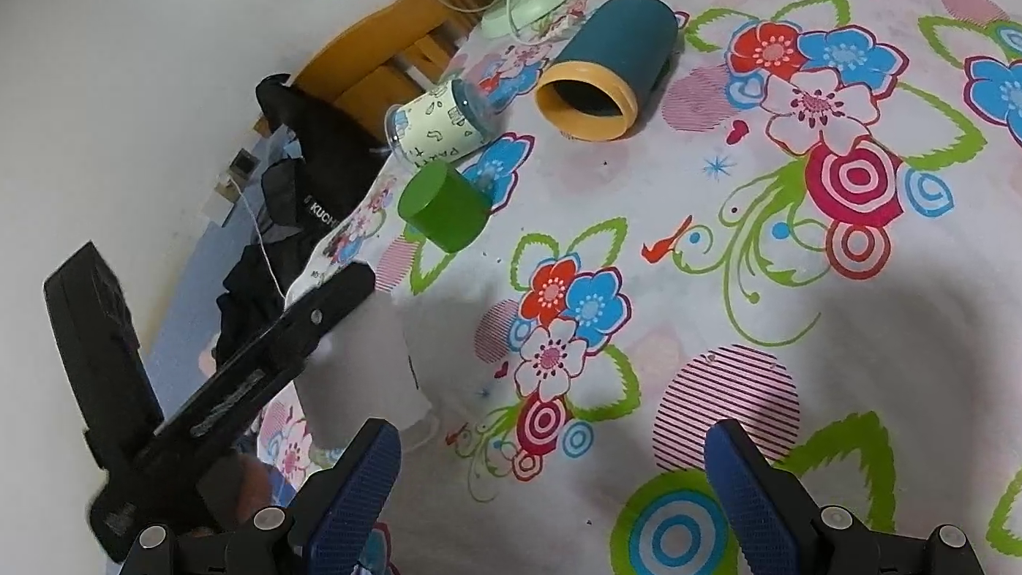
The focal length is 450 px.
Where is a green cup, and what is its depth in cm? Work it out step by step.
Pixel: (445, 208)
Endpoints: (421, 233), (467, 181)
Size in the image = sqrt((467 - 421)^2 + (233 - 181)^2) = 69 px
True size: about 4.8 cm
Depth = focal length * true size / size in the image = 450 * 4.8 / 69 = 31.3 cm
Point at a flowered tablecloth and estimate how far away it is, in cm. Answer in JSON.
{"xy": [810, 259], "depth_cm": 16.6}
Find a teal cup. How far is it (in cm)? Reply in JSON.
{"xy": [614, 61], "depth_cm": 23.5}
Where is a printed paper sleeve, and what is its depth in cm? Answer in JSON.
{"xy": [437, 126], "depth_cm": 33.1}
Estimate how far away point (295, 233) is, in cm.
101.0
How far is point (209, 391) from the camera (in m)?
0.120
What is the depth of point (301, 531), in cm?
6.8
